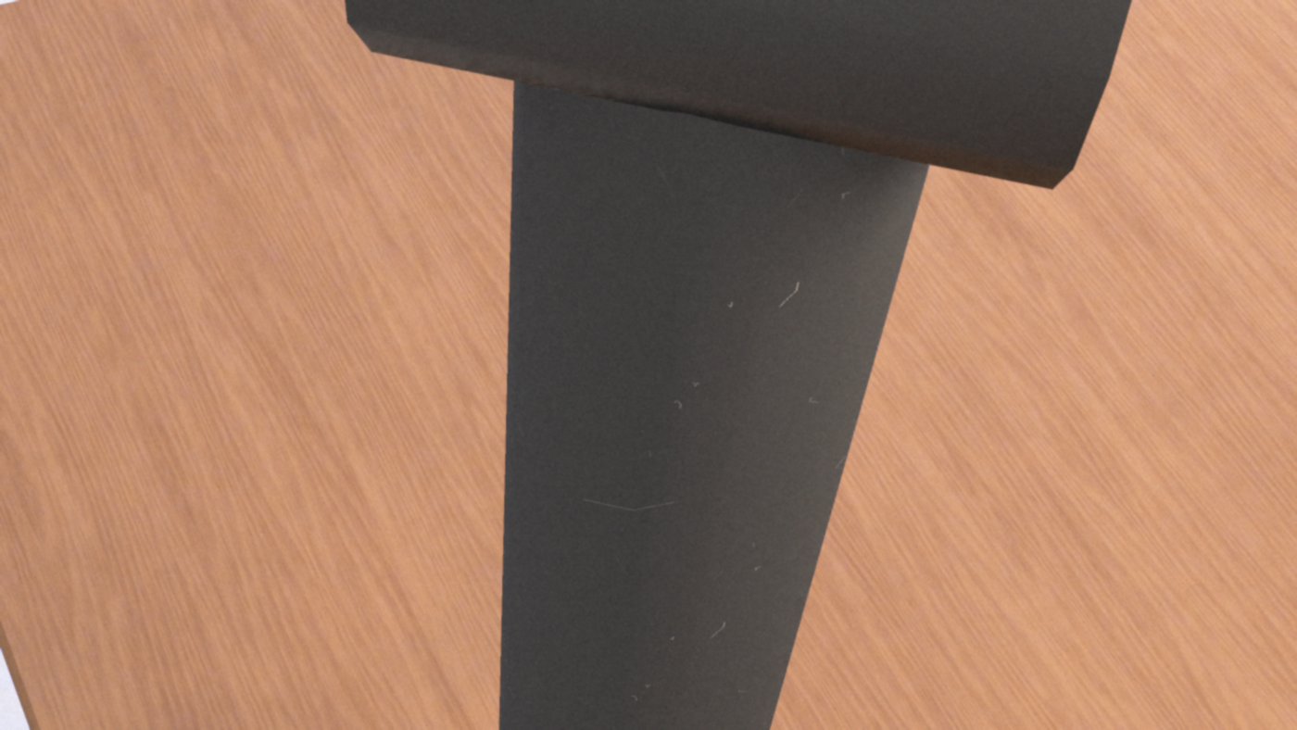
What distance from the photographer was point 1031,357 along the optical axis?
119.7 centimetres

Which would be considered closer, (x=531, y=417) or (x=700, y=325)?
(x=700, y=325)

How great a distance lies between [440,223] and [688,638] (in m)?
0.712

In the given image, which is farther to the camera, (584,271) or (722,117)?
(584,271)

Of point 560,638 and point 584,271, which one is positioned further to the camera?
point 560,638

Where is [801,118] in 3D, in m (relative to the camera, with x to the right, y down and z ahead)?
(0.023, -0.038, 0.347)

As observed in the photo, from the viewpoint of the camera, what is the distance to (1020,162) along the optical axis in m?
0.345

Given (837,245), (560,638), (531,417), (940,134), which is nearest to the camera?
(940,134)

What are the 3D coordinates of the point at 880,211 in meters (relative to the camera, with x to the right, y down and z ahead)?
(0.041, -0.027, 0.403)

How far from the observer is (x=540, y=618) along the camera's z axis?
21.84 inches

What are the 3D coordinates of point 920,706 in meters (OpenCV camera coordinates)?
(0.125, 0.156, 1.044)

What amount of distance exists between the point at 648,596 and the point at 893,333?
0.700 meters

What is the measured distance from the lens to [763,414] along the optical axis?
447 mm

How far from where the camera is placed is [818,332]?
0.427 m

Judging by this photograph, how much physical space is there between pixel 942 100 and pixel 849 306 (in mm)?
97

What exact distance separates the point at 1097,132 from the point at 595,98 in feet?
3.241

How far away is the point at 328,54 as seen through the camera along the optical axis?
1.300m

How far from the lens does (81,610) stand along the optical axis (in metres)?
1.034

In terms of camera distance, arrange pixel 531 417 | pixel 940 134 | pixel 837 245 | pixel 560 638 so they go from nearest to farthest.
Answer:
pixel 940 134, pixel 837 245, pixel 531 417, pixel 560 638

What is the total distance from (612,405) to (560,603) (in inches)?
3.92

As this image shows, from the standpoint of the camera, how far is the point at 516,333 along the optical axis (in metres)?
0.473

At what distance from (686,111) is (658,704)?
237mm

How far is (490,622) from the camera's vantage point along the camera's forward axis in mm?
1052
